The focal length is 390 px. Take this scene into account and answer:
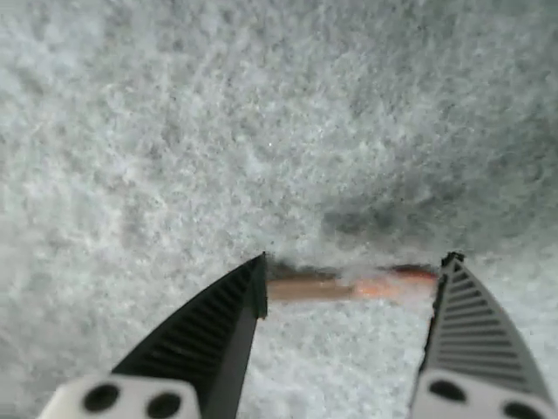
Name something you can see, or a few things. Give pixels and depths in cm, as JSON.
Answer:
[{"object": "bolt", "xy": [350, 285], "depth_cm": 15.3}, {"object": "carpet", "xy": [218, 131], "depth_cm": 12.6}]

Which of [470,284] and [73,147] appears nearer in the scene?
[470,284]

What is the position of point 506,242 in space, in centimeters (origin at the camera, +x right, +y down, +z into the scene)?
(8.2, 1.2, 14.2)

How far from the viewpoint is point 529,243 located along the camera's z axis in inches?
5.61

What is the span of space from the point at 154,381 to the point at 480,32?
121mm

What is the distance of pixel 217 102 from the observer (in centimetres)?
12.2

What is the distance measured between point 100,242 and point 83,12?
7.7 centimetres

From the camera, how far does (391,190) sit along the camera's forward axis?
13.4 cm

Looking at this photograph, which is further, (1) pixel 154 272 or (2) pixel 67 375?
(2) pixel 67 375

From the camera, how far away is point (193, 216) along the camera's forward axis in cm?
14.0

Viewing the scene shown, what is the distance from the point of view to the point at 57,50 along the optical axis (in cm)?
11.5

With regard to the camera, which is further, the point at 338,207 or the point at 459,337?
the point at 338,207

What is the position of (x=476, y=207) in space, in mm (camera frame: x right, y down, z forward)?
(68, -1, 136)

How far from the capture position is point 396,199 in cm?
13.5

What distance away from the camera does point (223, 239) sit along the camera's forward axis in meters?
0.14

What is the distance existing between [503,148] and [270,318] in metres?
0.10

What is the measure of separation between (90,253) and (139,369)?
8.1 centimetres

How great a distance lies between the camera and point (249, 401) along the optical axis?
18.6cm
